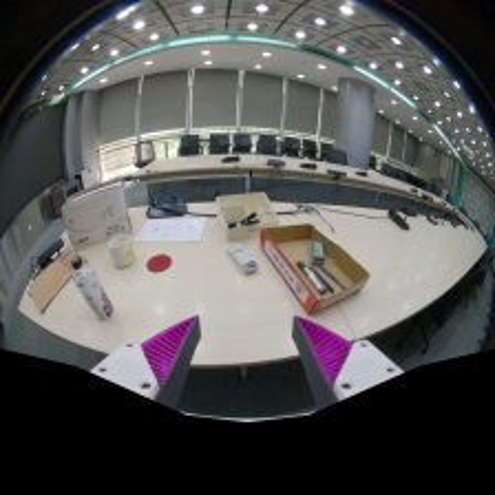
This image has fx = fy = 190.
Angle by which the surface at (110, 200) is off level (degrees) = 87°
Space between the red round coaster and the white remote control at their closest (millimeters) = 201 mm
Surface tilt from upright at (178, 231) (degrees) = 89°
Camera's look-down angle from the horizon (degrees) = 35°
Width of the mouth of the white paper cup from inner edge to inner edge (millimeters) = 75 mm
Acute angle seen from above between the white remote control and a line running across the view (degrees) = 64°
